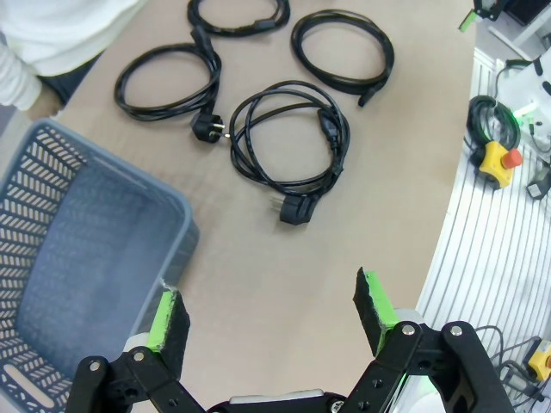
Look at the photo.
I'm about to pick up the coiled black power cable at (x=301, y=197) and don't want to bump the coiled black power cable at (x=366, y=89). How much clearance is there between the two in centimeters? 1.0 cm
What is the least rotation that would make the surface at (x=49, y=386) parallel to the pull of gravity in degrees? 0 degrees
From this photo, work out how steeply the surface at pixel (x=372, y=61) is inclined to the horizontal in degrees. 0 degrees
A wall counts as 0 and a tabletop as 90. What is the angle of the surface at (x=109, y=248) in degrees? 89 degrees
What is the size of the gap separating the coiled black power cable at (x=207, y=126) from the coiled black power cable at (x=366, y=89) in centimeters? 11.0 cm
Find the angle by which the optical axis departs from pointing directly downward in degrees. 12 degrees
